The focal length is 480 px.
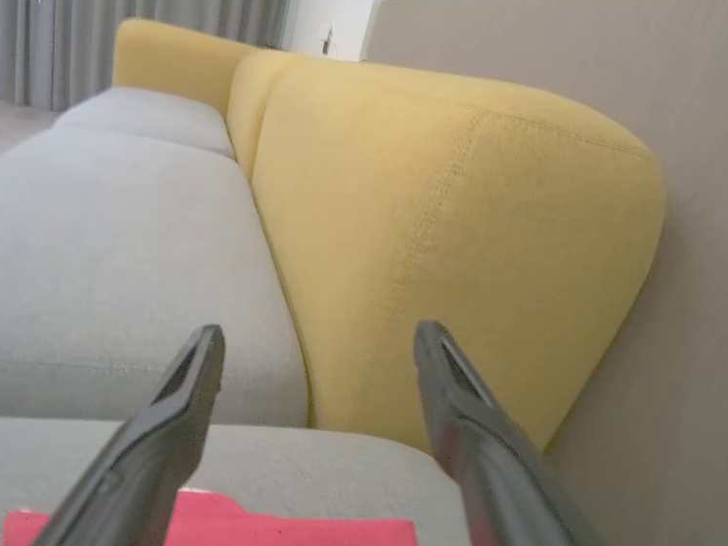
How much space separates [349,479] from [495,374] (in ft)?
0.727

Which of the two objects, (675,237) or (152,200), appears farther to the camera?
(152,200)

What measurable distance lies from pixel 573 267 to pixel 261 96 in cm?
123.0

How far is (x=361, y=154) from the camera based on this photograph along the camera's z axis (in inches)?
22.80

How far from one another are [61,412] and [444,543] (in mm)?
362

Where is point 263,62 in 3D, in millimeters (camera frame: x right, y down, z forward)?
(-352, -733, 1664)

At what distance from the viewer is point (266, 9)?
3161 mm

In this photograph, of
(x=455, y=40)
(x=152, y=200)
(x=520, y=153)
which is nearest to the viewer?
(x=520, y=153)

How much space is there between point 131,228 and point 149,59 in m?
2.062

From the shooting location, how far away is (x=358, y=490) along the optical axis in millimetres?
365

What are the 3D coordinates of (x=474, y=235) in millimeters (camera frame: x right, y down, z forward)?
(99, -34, 452)

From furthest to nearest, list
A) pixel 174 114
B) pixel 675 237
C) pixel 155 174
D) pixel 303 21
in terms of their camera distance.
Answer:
pixel 303 21, pixel 174 114, pixel 155 174, pixel 675 237

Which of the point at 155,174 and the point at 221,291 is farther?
the point at 155,174

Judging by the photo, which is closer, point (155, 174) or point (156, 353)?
point (156, 353)

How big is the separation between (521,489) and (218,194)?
3.262 feet

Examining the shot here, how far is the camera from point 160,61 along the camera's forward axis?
2.328 metres

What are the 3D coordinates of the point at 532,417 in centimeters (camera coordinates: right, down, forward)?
(19.8, 17.3, 57.9)

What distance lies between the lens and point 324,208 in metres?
0.672

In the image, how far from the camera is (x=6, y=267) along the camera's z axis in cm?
49.2

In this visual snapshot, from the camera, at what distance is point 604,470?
1.873ft

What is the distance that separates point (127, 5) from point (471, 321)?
3.361m

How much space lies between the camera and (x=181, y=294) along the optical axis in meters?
0.563

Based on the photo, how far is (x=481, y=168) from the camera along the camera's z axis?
443 millimetres
